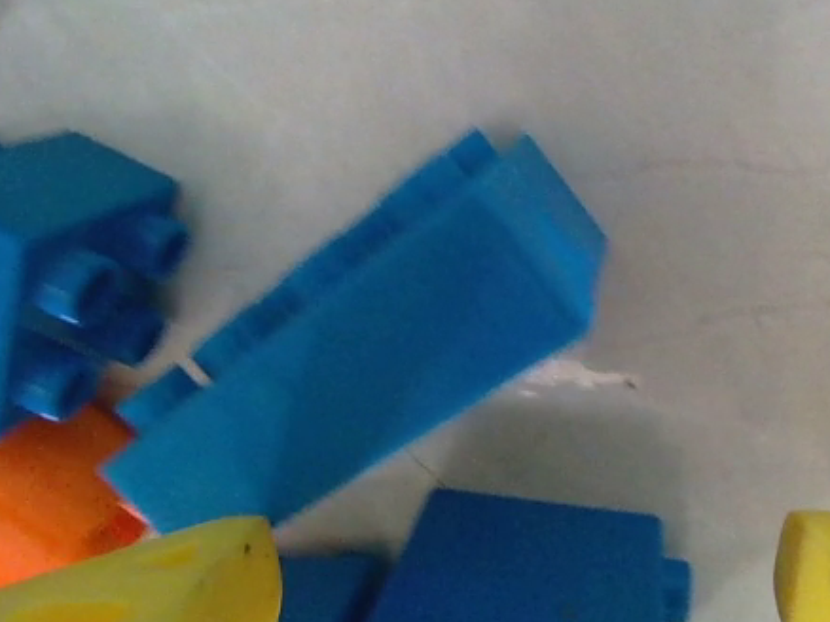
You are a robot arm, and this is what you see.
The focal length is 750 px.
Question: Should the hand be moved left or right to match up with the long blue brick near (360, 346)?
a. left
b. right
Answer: a

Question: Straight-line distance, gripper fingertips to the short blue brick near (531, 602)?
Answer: 1.2 cm

